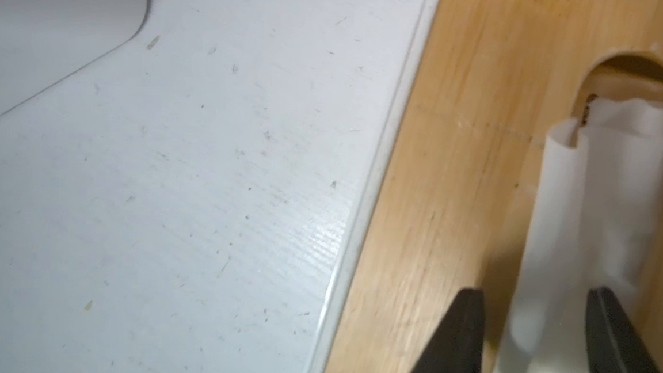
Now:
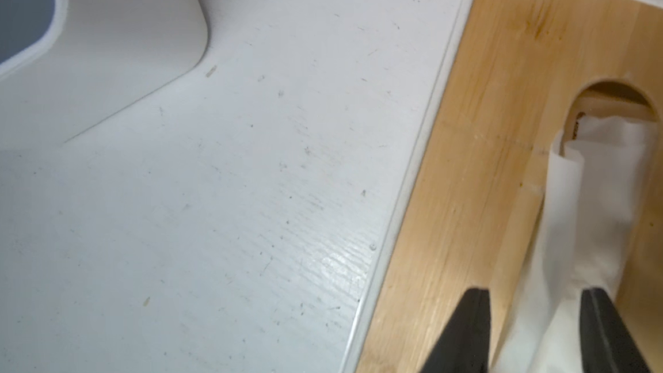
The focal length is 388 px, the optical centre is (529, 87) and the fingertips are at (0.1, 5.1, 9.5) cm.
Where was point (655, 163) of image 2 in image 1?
out of view
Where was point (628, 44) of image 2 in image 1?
[655, 6]
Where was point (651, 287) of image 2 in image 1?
out of view
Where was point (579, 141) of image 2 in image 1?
[590, 128]
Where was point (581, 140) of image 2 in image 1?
[592, 127]
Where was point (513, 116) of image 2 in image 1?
[507, 99]
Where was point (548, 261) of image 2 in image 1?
[549, 277]
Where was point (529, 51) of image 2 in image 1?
[527, 15]
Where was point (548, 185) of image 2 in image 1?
[543, 181]
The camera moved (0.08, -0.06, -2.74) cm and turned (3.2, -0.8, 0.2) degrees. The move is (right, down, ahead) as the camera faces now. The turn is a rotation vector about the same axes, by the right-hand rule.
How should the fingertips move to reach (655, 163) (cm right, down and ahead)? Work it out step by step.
Match in image 1: out of view, so can't triangulate
Estimated depth ~ 12.0 cm
Right of the camera ~ 3.9 cm
Down from the camera ~ 2.2 cm
Offset = (right, down, depth) - fingertips = (3.9, 2.2, 12.0) - (0.1, 5.1, 9.5) = (3.8, -2.9, 2.5) cm
Would the fingertips close on that exact spot? no
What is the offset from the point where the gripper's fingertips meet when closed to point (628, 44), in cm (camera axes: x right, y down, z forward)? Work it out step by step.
Match in image 1: (655, 6)
Lens distortion: small
Corrected for the turn = (655, 6) rotated by (-3.2, 0.8, -0.2) degrees = (659, 28)
Shift in x = 659 - 628 = 31 px
Pixels from centre = 659 - 529 = 130 px
Depth = (focal length * move right - pixels from centre * move ahead) / shift = (388 * 0.08 - 130 * (-2.74)) / 31 = (31.04 - (-356.2)) / 31 = 387.24 / 31 = 12.5 cm
Right of the camera = (x - centre x) * depth / focal length = (628 - 529) * 12.5 / 388 = 3.2 cm
Down from the camera = (y - centre y) * depth / focal length = (44 - 87) * 12.5 / 388 = -1.4 cm
Offset = (right, down, depth) - fingertips = (3.2, -1.4, 12.5) - (0.1, 5.1, 9.5) = (3.1, -6.5, 3.0) cm
Would the fingertips close on that exact spot? no
